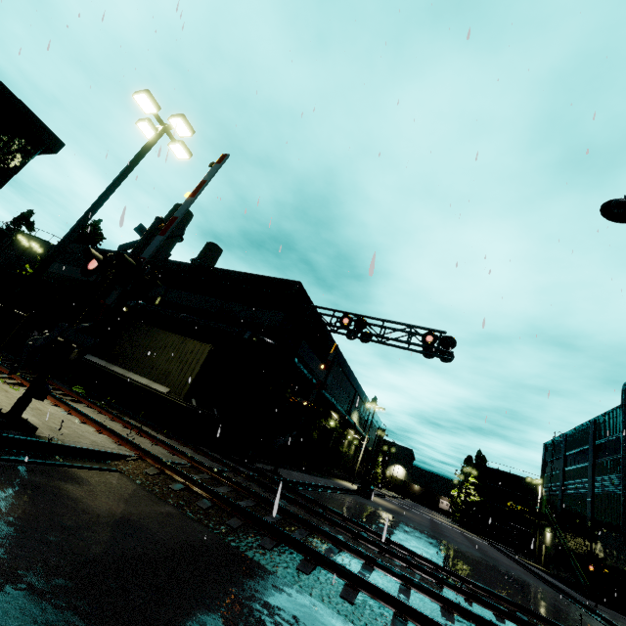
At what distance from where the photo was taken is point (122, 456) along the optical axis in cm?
727

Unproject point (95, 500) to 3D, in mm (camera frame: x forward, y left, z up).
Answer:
(5008, 3482, -2997)

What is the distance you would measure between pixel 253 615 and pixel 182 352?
12353mm

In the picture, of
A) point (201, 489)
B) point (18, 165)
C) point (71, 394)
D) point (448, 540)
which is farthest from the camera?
point (448, 540)

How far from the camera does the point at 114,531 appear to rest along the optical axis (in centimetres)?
432

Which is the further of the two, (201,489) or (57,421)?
(57,421)

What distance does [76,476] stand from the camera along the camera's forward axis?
5621mm

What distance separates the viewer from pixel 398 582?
6973mm

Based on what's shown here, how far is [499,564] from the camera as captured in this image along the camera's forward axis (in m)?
22.1

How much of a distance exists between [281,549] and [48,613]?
412cm

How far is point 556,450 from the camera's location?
133ft

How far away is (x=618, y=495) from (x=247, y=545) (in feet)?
111

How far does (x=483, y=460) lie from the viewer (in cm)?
6162

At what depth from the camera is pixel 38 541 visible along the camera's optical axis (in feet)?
11.2

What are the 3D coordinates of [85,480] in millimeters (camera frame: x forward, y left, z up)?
(5613, 4078, -3008)

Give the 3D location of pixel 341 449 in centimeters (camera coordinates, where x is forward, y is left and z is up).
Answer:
(3800, -350, -1657)

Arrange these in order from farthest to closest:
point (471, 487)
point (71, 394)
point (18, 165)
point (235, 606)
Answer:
point (471, 487), point (18, 165), point (71, 394), point (235, 606)

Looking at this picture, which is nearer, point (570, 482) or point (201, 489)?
point (201, 489)

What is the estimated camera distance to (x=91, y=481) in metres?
5.68

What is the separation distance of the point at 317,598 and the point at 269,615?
4.02 feet

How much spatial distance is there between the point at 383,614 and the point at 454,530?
46273mm

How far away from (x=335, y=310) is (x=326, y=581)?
41.6ft

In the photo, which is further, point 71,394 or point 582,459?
point 582,459
